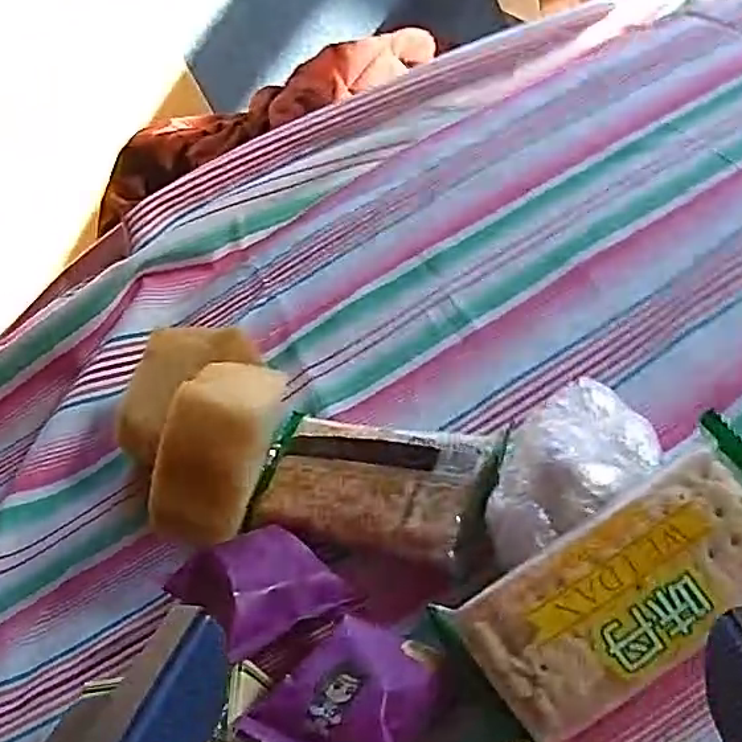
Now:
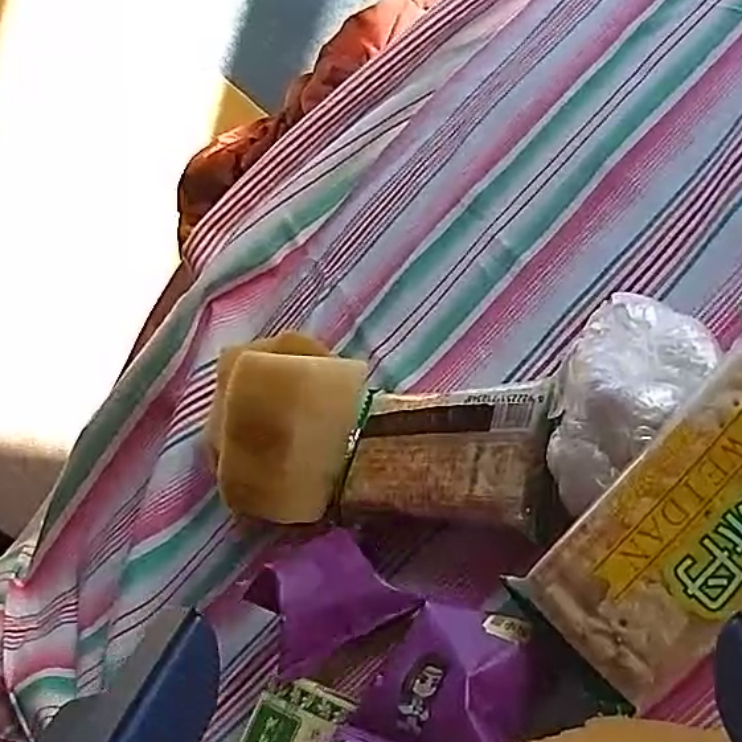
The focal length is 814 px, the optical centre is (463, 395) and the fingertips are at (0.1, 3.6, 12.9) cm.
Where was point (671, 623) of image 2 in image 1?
[587, 675]
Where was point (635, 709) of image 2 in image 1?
out of view
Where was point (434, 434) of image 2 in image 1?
[370, 464]
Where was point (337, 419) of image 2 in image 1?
[272, 425]
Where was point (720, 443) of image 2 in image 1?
[661, 528]
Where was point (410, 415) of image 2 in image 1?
[348, 443]
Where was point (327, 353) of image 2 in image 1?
[259, 362]
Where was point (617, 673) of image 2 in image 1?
[527, 712]
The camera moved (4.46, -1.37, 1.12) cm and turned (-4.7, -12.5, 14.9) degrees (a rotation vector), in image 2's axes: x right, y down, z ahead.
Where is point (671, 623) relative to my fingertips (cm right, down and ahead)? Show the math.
Match in image 1: (587, 675)
Lens distortion: large, but it mostly cancels out here
Corrected for the turn = (587, 675) rotated by (4.7, 12.5, -14.9) degrees = (835, 553)
Disparity in x = 835 − 671 = 164 px
Pixels from centre = 835 − 463 = 372 px
Depth = (focal length × move right − pixels from centre × move ahead) ÷ disparity = (814 × 4.46 − 372 × 1.12) ÷ 164 = (3630.44 − 416.64) ÷ 164 = 3213.8 ÷ 164 = 19.6 cm
Right of the camera ≈ 5.3 cm
Down from the camera ≈ 5.8 cm
From the fingertips = (right, down, depth) − fingertips = (5.3, 5.8, 19.6) − (0.1, 3.6, 12.9) = (5.2, 2.2, 6.7) cm
If I closed now, would that point be between the fingertips? no
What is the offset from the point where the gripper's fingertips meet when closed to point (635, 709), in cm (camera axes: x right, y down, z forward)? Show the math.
Match in image 1: out of view, so can't triangulate
Depth ≈ 19.5 cm
Right of the camera ≈ 4.4 cm
Down from the camera ≈ 8.1 cm
From the fingertips = (right, down, depth) − fingertips = (4.4, 8.1, 19.5) − (0.1, 3.6, 12.9) = (4.3, 4.5, 6.6) cm
If I closed now, would that point be between the fingertips? no
